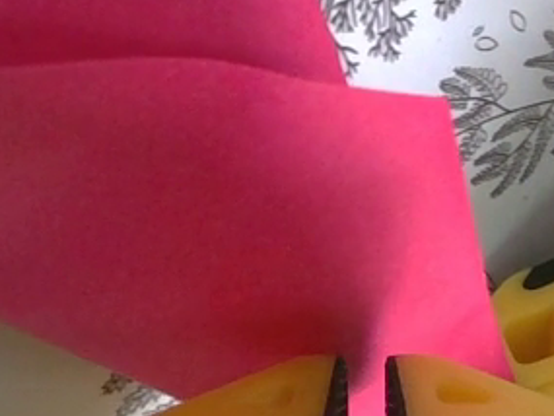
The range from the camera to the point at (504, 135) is 0.140 meters.
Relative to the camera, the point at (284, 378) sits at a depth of 0.085 meters.
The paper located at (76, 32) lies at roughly 0.072 meters from the camera.
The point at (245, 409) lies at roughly 0.079 meters from the camera.
